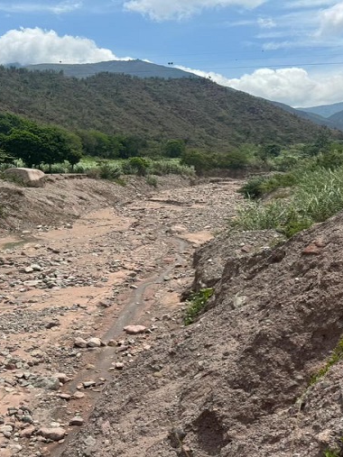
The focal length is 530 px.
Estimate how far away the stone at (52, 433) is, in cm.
541.8
